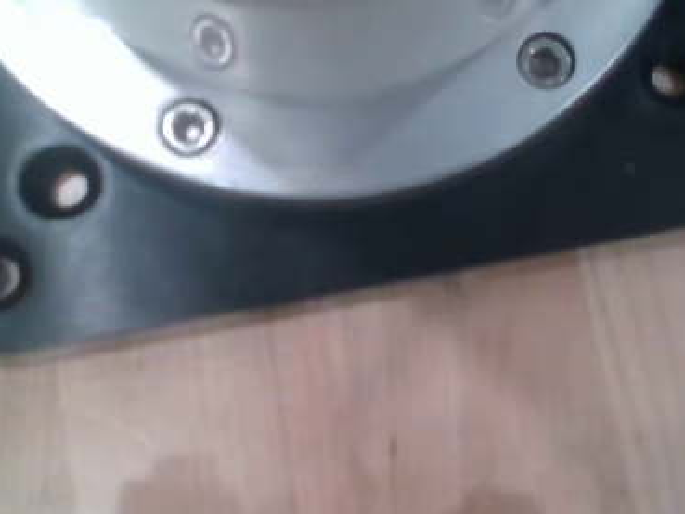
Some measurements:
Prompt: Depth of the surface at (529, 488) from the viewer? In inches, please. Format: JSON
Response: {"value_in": 6.8}

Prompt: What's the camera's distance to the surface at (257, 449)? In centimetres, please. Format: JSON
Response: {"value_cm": 17.5}

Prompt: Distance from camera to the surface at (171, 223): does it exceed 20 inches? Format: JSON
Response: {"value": false}

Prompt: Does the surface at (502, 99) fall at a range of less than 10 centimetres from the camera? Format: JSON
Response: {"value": false}

